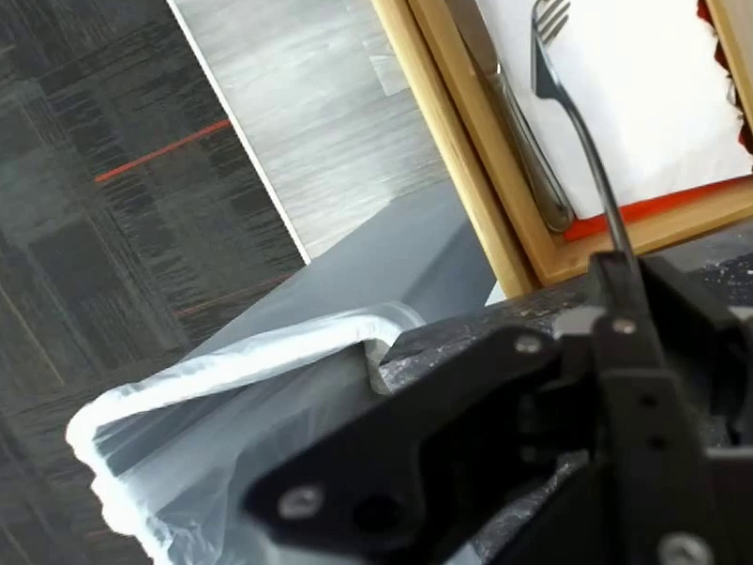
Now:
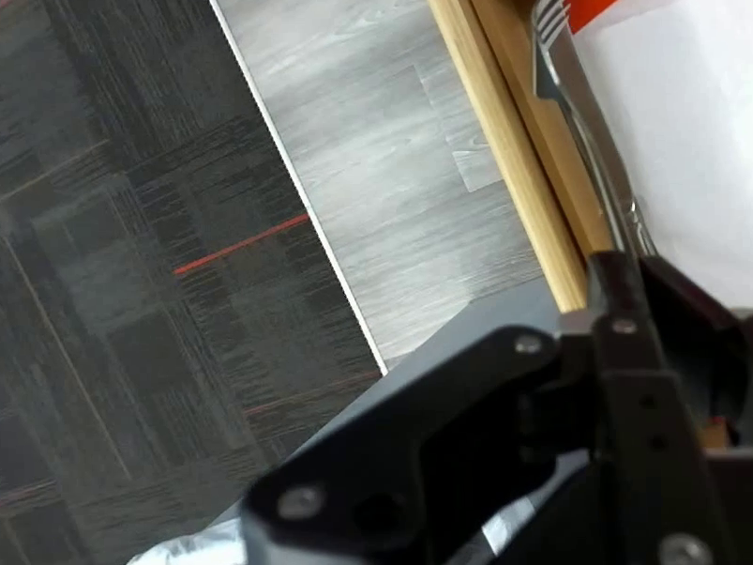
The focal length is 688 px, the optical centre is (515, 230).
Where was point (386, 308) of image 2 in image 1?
[312, 209]
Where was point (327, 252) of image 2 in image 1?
[251, 157]
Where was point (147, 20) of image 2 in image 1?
out of view
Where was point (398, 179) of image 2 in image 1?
[317, 84]
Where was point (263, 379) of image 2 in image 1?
[193, 282]
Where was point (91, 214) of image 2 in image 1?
[2, 123]
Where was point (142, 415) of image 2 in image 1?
[71, 322]
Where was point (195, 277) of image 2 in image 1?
[117, 184]
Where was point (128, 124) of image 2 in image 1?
[35, 29]
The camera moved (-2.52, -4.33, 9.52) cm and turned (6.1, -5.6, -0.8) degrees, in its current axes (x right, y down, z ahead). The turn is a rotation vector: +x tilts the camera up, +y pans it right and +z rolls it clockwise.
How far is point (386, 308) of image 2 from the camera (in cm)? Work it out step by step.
Match in image 1: (312, 209)
Lens distortion: small
Without the rotation = (312, 209) rotated by (-6.1, 5.6, 0.8) degrees = (383, 280)
Parallax in y = 280 − 308 = -28 px
Pixels from centre = 280 − 230 = 50 px
Depth = (focal length × move down − pixels from centre × move ahead) ÷ parallax = (688 × (-4.33) − 50 × 9.52) ÷ (-28) = (-2979.04 − 476) ÷ (-28) = -3455.04 ÷ (-28) = 123.4 cm
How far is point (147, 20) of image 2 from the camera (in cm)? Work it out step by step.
Match in image 1: out of view, so can't triangulate
Estimated depth ≈ 124.1 cm
